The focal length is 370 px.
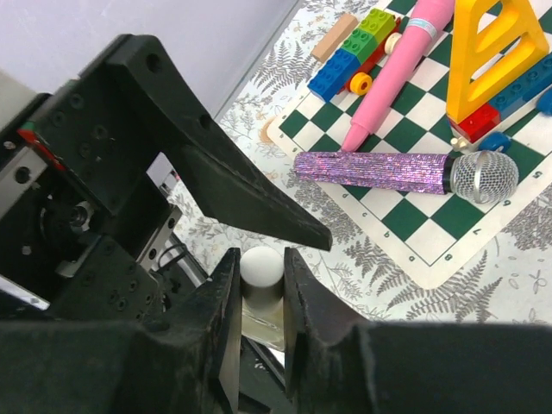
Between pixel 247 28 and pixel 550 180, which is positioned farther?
pixel 247 28

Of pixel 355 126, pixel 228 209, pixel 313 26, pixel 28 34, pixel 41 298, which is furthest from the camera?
pixel 313 26

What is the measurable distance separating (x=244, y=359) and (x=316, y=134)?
12.16 inches

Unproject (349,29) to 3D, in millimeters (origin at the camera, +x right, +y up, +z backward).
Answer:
(106, 255, -541)

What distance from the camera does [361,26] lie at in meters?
0.473

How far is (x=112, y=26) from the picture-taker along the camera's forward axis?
0.553m

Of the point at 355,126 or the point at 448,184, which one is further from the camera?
the point at 355,126

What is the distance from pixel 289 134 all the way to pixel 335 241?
181 mm

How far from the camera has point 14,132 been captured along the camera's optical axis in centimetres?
13.0

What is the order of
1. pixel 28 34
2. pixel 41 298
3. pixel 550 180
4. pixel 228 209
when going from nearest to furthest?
pixel 41 298 < pixel 228 209 < pixel 550 180 < pixel 28 34

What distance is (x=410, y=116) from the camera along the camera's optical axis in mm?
448

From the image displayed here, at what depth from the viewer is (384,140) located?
456mm

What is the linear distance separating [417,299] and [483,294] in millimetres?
59

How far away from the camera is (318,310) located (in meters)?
0.084

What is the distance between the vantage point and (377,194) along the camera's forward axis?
0.437 metres

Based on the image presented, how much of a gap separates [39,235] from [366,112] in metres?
0.388

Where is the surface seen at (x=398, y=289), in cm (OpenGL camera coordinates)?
(12.8, -8.6, -39.1)

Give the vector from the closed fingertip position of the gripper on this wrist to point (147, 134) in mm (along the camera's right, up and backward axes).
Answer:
(-53, 53, -18)

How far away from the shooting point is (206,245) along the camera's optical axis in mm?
561

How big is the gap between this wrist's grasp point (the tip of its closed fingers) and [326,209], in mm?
327

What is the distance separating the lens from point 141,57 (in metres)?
0.144

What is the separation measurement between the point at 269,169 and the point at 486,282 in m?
0.308

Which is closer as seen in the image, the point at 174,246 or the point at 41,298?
the point at 41,298

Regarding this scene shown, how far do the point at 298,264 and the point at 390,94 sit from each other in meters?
0.383

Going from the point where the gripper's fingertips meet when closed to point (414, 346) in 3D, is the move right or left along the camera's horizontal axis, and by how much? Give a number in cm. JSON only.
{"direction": "right", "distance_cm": 1.7}

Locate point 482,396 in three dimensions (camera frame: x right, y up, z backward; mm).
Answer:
(16, -15, -29)

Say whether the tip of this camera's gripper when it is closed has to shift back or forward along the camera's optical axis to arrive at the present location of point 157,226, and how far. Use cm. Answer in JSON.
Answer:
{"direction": "forward", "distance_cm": 4.9}
